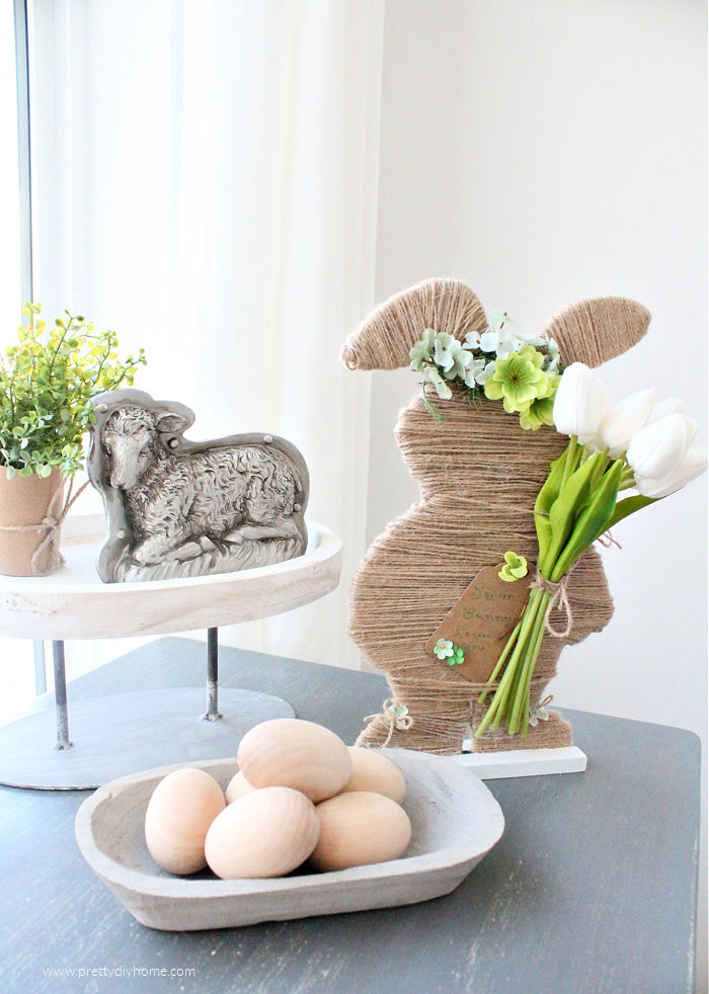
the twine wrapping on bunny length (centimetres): 32.1
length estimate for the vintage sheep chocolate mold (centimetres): 16.5
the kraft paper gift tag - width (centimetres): 4.4
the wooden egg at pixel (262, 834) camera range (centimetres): 71.8
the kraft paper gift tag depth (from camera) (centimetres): 92.0
